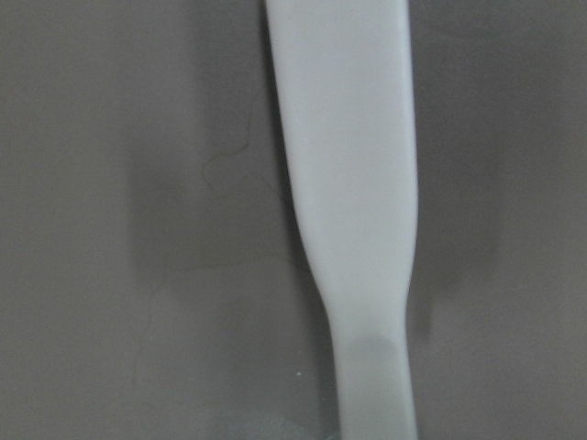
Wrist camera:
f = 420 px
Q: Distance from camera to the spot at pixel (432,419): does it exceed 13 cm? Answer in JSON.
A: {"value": true}
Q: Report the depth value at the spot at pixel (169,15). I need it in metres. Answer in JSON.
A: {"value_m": 0.170}
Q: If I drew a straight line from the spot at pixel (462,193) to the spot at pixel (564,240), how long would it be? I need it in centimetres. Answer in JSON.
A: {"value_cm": 4.9}
